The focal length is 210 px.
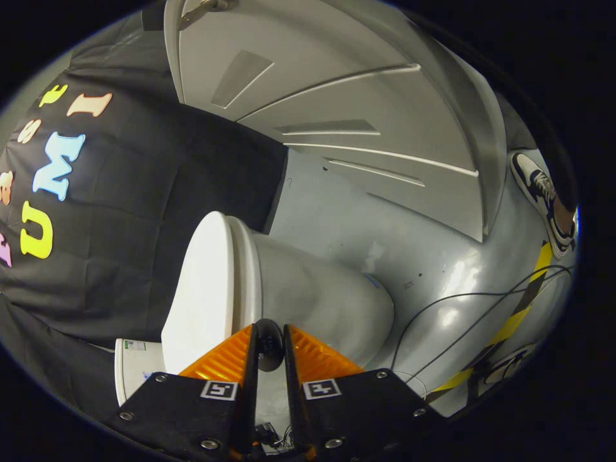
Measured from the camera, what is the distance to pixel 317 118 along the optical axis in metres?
0.20

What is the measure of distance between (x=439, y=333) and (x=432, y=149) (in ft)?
1.30

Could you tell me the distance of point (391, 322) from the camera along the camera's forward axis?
0.41 meters

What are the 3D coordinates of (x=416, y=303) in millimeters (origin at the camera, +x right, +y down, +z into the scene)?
(250, 178, 399)

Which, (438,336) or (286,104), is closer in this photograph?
(286,104)

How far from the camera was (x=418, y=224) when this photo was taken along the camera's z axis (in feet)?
1.45

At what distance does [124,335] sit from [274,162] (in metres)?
1.43

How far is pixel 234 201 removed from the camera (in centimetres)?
96.5

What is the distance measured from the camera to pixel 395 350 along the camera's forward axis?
384 millimetres

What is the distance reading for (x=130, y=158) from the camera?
24.61 inches

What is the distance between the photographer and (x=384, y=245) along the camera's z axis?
1.648 ft

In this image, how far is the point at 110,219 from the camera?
625mm

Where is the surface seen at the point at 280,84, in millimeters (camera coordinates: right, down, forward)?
(-17, -146, 138)

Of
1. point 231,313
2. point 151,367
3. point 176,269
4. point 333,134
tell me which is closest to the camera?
point 231,313

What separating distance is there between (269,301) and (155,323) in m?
1.14

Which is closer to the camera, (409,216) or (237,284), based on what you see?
(237,284)

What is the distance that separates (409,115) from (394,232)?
414 millimetres

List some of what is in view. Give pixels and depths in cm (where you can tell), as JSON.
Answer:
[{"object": "pale panelled door", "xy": [345, 109], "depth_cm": 14.9}, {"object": "grey floor", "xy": [403, 237], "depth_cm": 46.9}, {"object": "toilet lid", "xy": [196, 292]}]
